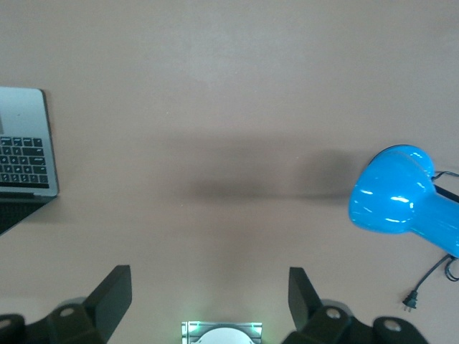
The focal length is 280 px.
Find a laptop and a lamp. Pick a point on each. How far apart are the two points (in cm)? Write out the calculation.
Laptop: at (29, 186), depth ≈ 56.1 cm
Lamp: at (396, 198), depth ≈ 32.5 cm
Difference in the image plane ≈ 60.6 cm
Depth difference = 56.1 - 32.5 = 23.6 cm
Straight-line distance = √(difference in the image plane² + depth difference²) = √(60.6² + 23.6²) = 65.0 cm
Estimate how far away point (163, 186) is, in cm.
57.2
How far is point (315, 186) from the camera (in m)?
0.578
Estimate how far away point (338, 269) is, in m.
0.639
